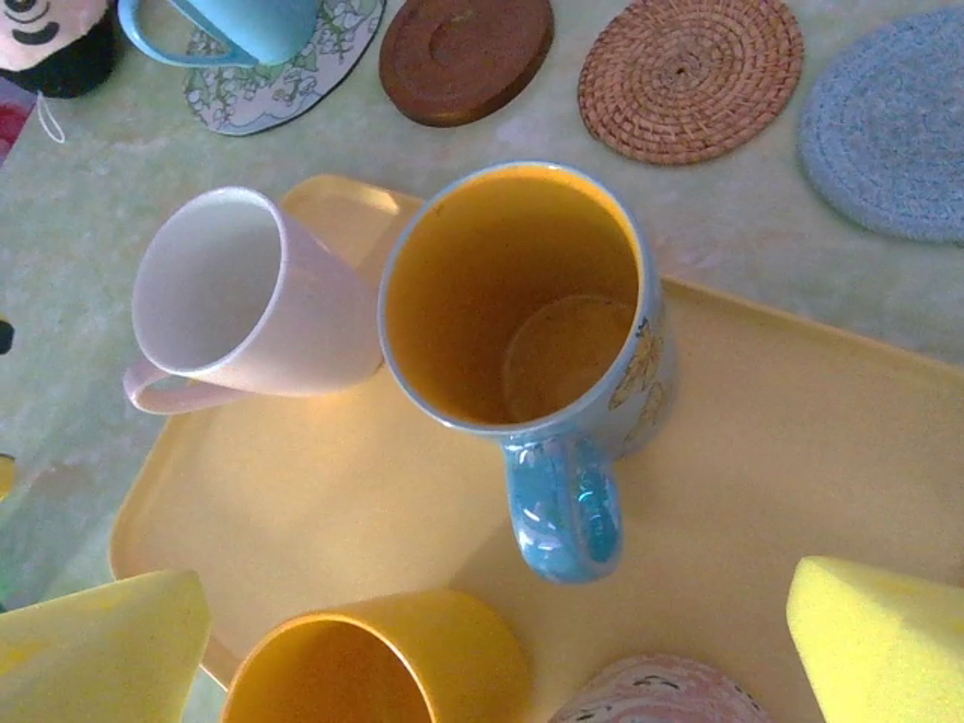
How far apart sideways are the gripper tips and the butterfly mug @ (518, 302), and in what direction?

13mm to the right.

how much further forward from the gripper tips to the butterfly mug @ (518, 302)

Roughly 183mm.

